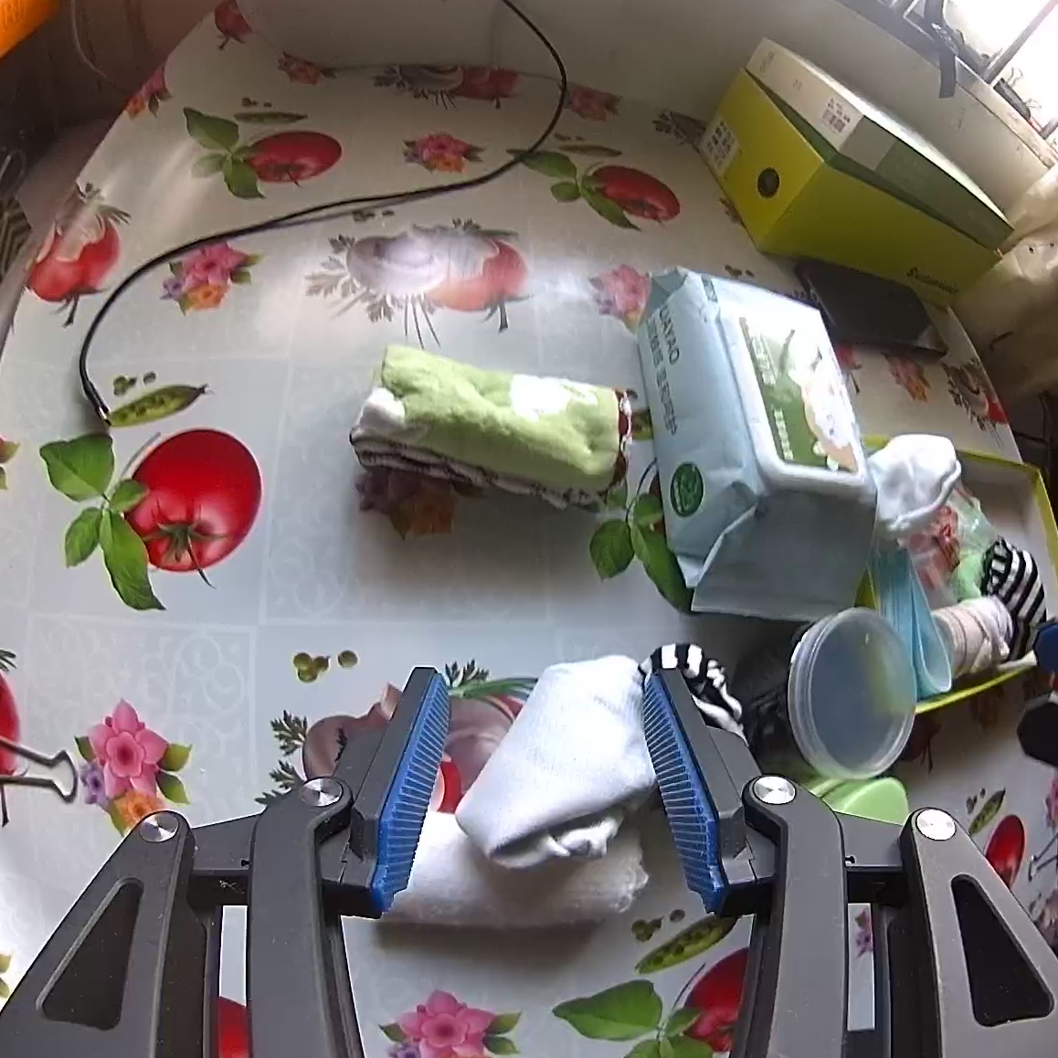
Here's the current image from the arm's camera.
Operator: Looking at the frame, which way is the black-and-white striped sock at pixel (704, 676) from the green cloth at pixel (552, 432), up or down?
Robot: down
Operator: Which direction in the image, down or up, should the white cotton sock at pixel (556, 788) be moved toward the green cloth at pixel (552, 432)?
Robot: up
